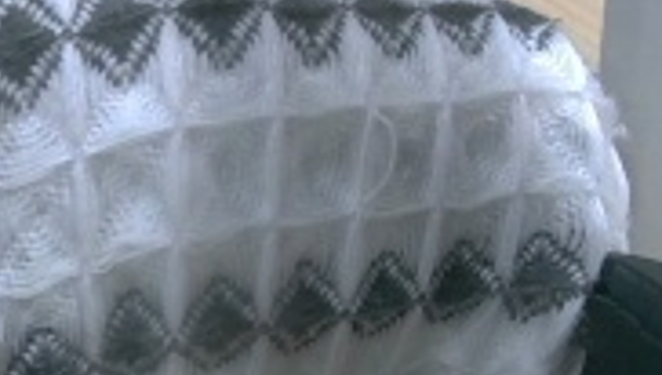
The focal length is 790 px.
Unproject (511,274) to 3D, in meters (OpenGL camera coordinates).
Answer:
(0.018, -0.009, -0.085)

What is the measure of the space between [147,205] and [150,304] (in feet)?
0.036

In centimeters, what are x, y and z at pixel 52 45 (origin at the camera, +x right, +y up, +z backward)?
(-2.8, 1.4, -7.7)

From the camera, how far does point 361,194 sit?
88 mm

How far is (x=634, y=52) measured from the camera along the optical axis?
116mm

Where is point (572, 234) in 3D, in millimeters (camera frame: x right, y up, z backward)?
(25, -5, -86)

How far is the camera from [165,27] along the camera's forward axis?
8.0 centimetres

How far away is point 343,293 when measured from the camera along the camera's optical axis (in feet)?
0.295

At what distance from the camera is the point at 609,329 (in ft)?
0.285

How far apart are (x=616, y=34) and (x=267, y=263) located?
62 mm

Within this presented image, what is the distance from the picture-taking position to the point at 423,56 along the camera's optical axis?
0.081m

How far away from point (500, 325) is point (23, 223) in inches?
2.00

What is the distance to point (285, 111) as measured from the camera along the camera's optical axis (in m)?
0.084

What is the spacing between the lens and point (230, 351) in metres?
0.088

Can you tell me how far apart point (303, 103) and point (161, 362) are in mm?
32

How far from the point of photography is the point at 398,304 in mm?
93

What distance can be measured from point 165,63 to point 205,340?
0.030 m
